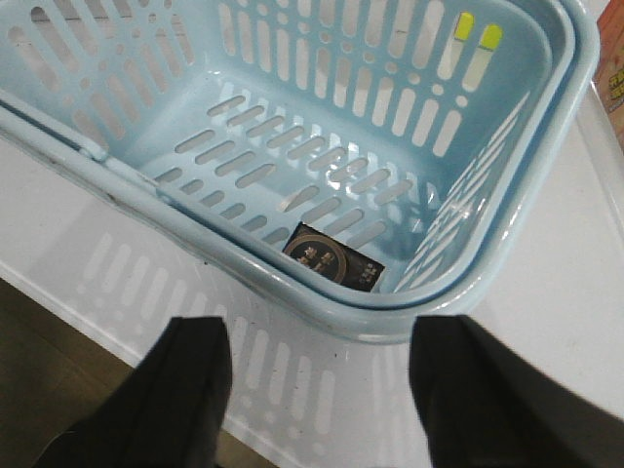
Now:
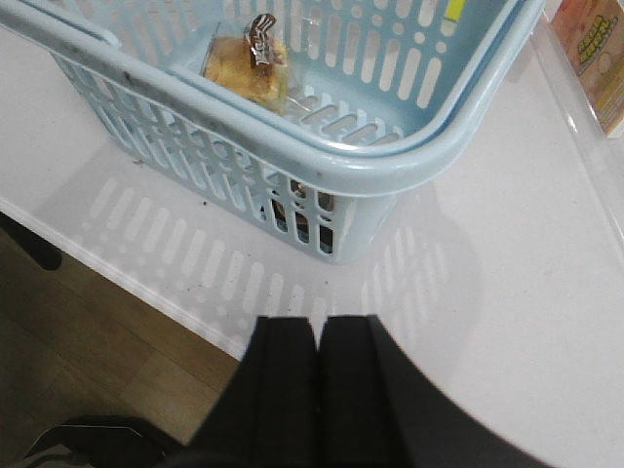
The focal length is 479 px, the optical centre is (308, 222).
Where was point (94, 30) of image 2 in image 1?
[74, 138]
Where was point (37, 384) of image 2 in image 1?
[46, 385]
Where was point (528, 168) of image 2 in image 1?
[553, 219]
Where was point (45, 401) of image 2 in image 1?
[54, 402]
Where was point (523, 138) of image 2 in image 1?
[547, 184]
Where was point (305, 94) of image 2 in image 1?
[314, 133]
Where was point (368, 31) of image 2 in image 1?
[380, 76]
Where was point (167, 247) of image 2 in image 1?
[166, 313]
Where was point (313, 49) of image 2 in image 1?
[320, 88]
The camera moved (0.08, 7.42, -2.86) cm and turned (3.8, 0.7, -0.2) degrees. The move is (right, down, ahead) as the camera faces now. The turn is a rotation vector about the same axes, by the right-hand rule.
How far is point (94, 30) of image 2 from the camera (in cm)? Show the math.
Same point in image 1: (74, 138)
Lens distortion: small
Corrected for the turn = (74, 138) rotated by (-3.8, -0.7, 0.2) degrees = (69, 169)
Parallax in y = 169 - 30 = 139 px
Pixels from centre = 169 - 222 = -53 px
Depth = (focal length × move down - pixels from centre × move ahead) / parallax = (479 × 7.42 - (-53) × (-2.86)) / 139 = (3554.18 - 151.58) / 139 = 3402.6 / 139 = 24.5 cm
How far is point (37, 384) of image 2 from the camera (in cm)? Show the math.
Same point in image 1: (46, 385)
Lens distortion: small
Corrected for the turn = (46, 385) rotated by (-3.8, -0.7, 0.2) degrees = (31, 422)
Parallax in y = 422 - 384 = 38 px
Pixels from centre = 422 - 222 = 200 px
Depth = (focal length × move down - pixels from centre × move ahead) / parallax = (479 × 7.42 - 200 × (-2.86)) / 38 = (3554.18 - (-572)) / 38 = 4126.18 / 38 = 108.6 cm
